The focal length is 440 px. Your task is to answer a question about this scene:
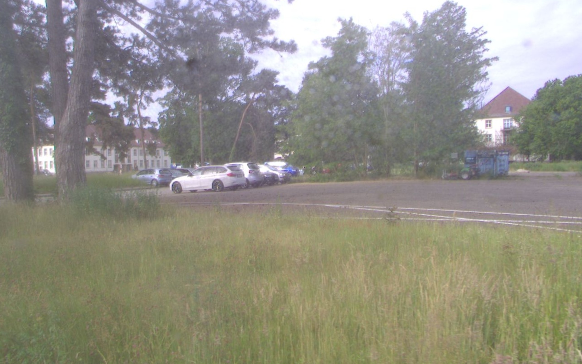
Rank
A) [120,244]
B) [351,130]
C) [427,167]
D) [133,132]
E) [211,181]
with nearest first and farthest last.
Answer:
1. [120,244]
2. [211,181]
3. [427,167]
4. [351,130]
5. [133,132]

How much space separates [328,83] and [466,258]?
87.1 feet

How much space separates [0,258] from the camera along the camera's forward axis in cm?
555

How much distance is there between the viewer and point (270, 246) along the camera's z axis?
5622 mm

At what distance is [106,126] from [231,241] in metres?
34.0

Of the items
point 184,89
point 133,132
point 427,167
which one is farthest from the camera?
point 133,132

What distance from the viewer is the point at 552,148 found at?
70.8m

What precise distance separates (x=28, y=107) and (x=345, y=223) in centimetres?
911

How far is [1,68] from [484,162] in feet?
87.9

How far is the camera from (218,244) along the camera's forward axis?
20.6ft

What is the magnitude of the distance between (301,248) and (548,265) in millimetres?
2678

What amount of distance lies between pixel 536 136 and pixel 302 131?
65127 mm

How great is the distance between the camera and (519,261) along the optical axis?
4.56 meters

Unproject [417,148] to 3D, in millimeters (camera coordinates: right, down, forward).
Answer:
(7920, -2074, 29112)

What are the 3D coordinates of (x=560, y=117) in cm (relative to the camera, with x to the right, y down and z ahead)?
(3824, -893, 6800)

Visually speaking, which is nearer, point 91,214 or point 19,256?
point 19,256

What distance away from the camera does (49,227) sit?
7604 millimetres

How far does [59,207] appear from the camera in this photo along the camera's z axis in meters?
10.0

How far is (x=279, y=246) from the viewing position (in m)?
5.84

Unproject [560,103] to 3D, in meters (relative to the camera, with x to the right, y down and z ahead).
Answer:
(38.02, -10.76, 67.64)

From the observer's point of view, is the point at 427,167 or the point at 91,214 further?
the point at 427,167

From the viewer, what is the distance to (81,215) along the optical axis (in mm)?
8597

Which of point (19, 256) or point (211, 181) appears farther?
point (211, 181)
